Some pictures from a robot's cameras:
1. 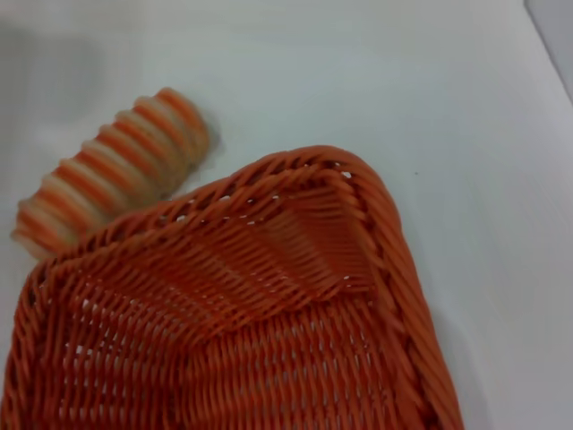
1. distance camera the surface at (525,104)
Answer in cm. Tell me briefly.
41.7 cm or so.
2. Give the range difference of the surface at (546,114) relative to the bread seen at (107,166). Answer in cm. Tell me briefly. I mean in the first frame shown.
About 6.9 cm.
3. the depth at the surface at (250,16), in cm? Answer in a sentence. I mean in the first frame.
Its depth is about 45.7 cm.
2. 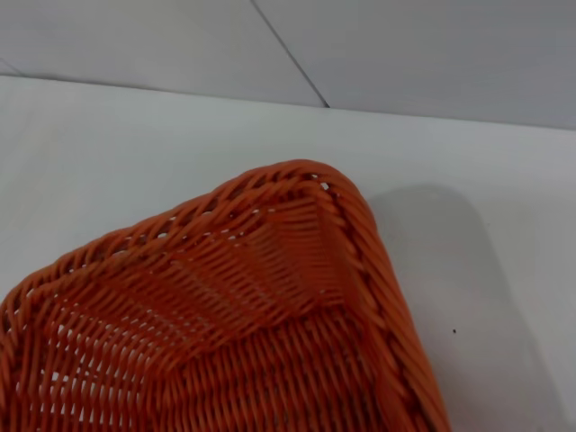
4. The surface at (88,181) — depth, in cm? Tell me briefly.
Approximately 44.4 cm.
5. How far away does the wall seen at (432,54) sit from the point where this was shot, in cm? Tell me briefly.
Around 28.7 cm.
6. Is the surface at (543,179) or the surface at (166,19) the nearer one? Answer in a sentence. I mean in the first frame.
The closer one is the surface at (543,179).
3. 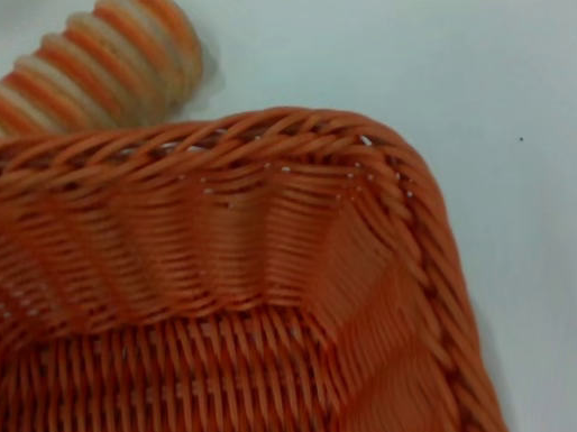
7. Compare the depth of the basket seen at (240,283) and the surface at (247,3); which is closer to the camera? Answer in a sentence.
The basket seen at (240,283) is nearer.
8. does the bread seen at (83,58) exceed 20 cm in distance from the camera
yes
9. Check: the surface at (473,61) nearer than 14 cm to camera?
no
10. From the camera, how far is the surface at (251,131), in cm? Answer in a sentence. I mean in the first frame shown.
The depth is 40.6 cm.
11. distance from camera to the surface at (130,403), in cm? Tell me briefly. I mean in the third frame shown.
Close to 29.0 cm.
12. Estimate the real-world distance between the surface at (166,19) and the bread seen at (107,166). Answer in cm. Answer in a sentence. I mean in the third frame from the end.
They're about 18.0 cm apart.
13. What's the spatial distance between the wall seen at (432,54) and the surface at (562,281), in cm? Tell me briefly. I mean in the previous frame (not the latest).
roughly 13.2 cm
